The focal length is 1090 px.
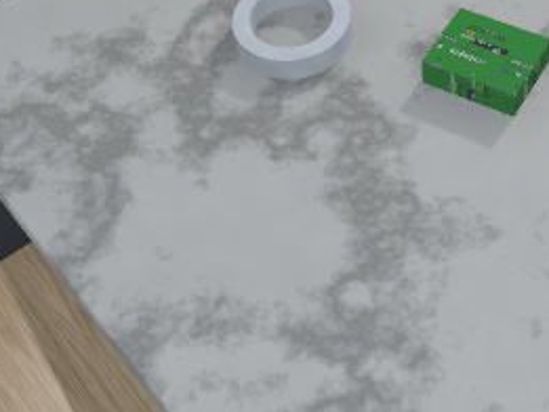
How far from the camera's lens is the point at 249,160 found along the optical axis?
0.922 metres

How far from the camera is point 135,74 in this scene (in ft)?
3.275

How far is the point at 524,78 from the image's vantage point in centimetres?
89.6

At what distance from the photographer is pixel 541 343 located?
786mm

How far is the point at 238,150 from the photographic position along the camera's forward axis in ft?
3.053

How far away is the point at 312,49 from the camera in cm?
95.4
